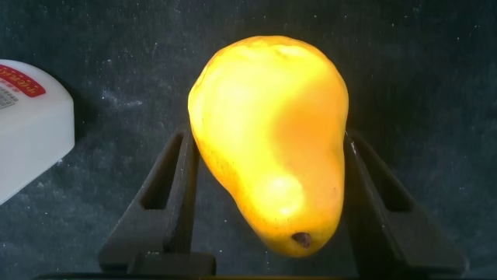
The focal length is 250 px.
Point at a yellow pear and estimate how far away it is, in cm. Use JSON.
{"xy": [270, 140], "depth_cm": 8.3}
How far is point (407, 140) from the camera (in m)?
0.145
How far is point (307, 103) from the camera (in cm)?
8.8
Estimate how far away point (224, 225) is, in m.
0.173
